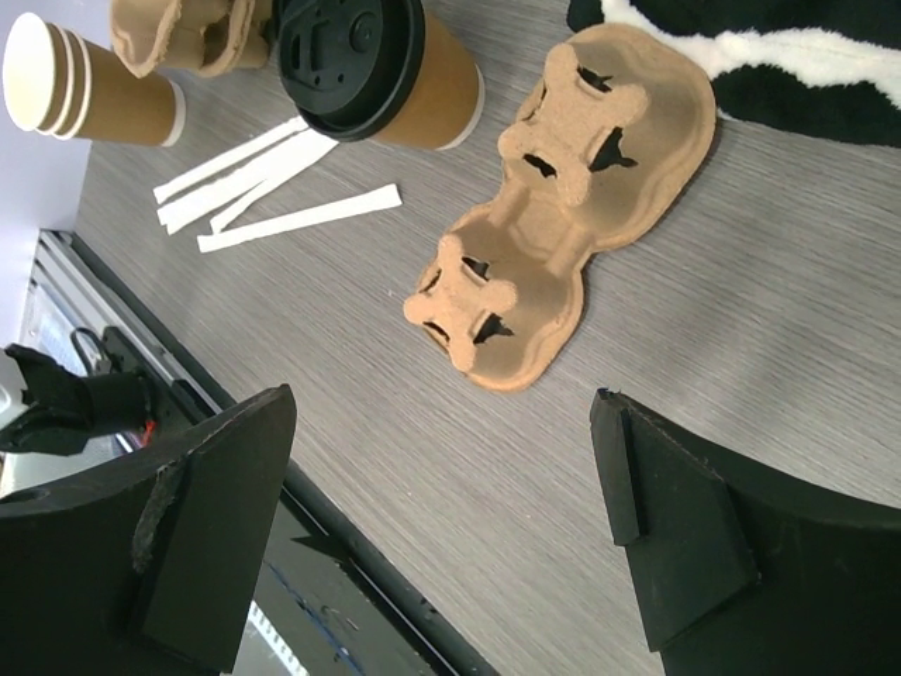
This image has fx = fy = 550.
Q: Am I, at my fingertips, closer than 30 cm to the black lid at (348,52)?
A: yep
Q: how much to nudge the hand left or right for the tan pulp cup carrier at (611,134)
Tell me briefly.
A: Best guess: 7.5 cm right.
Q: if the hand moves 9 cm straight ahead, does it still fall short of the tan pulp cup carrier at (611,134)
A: yep
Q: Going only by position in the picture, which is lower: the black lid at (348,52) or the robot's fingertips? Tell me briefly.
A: In the picture, the robot's fingertips appear lower than the black lid at (348,52).
